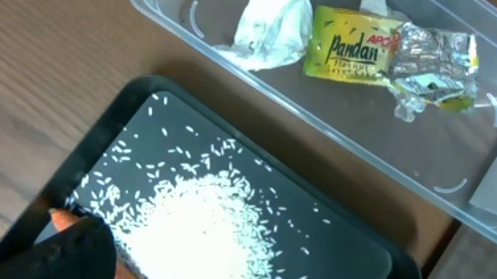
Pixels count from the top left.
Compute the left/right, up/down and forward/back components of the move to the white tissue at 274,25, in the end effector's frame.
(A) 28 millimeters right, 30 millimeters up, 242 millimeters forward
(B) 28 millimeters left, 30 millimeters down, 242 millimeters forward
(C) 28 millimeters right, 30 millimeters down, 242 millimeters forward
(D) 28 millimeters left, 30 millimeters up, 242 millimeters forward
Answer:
(B)
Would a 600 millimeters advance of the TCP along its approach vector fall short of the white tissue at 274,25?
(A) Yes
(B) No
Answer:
(B)
